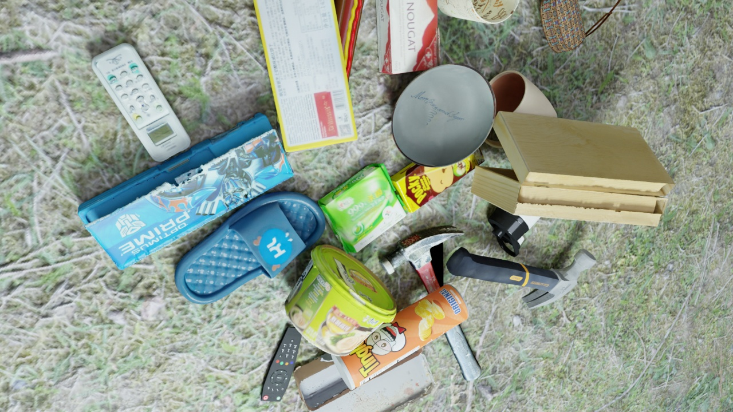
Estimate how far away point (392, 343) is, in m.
0.763
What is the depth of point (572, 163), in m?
0.690
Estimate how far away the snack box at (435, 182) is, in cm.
80.1
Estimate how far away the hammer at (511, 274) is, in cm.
88.5
